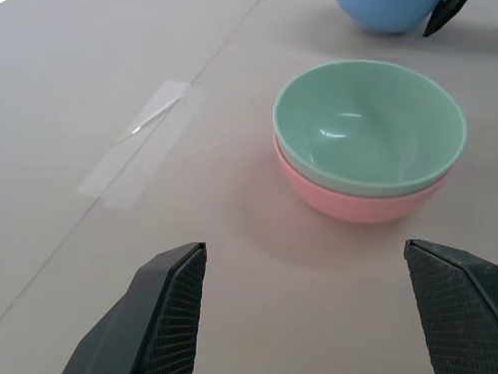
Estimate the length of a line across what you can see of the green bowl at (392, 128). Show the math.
Actual size: about 13.0 cm
Edges: (275, 128), (466, 128)
Size in pixels = 466 - 275 = 191 px
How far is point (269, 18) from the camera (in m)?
0.503
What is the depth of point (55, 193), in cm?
34.0
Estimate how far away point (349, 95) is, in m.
0.331
